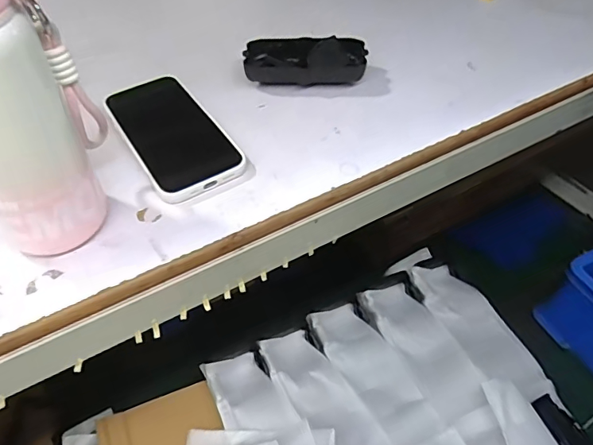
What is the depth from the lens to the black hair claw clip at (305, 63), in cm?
44.2
